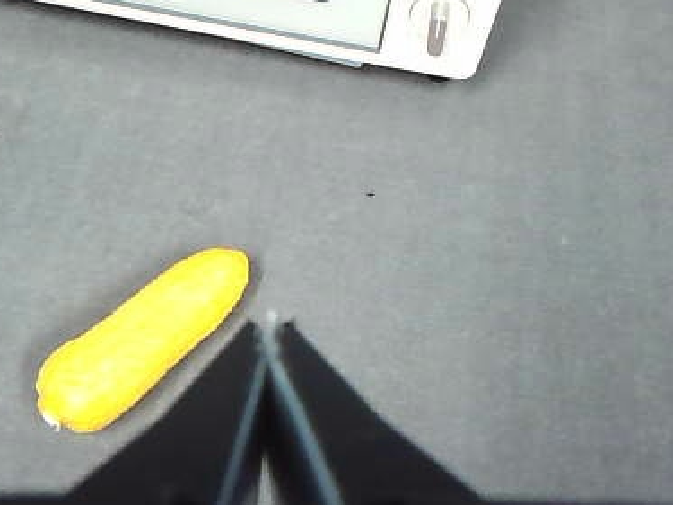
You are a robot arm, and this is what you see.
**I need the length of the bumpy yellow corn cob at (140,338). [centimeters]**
13.2 cm

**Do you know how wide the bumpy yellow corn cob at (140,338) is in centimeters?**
4.3 cm

